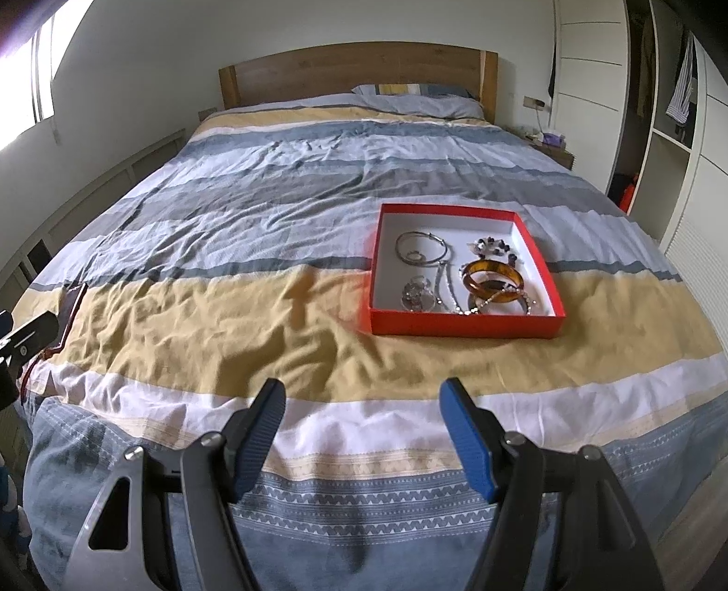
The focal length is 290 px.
**Question:** does the camera sit more than 0.2 m from point (360, 311)
**Answer:** yes

**Question:** Distance of point (231, 206) from the lens, in m? Reply in plain English.
**Answer:** 0.511 m from the camera.

**Question:** Estimate the camera's range to point (397, 468). Use m. Reply in plain English.
**Answer:** Close to 0.173 m.

**Question:** Say how far point (397, 468) is from point (135, 429). Use m. Reply in plain English.
**Answer:** approx 0.236 m

**Question:** Depth reading at point (135, 429), in m? Reply in plain English.
**Answer:** Approximately 0.177 m.

